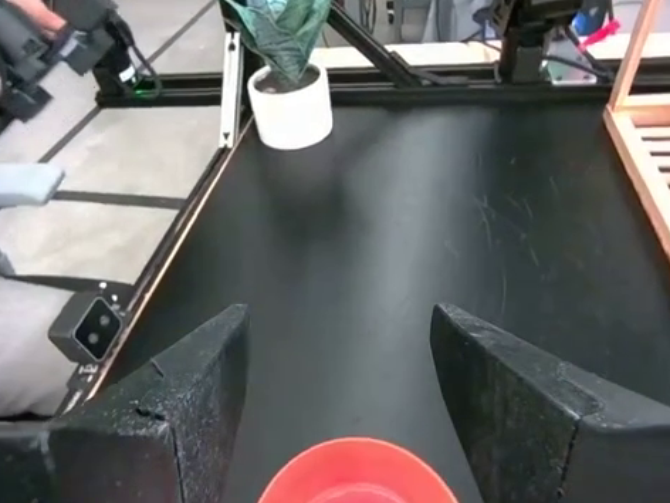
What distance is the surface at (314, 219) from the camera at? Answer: 49.8 cm
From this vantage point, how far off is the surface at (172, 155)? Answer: 232.5 cm
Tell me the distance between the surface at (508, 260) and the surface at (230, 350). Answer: 38.0 cm
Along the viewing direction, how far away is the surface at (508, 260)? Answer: 42.3 cm
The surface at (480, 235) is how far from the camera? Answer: 45.2 cm
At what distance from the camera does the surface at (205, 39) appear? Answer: 329.6 cm
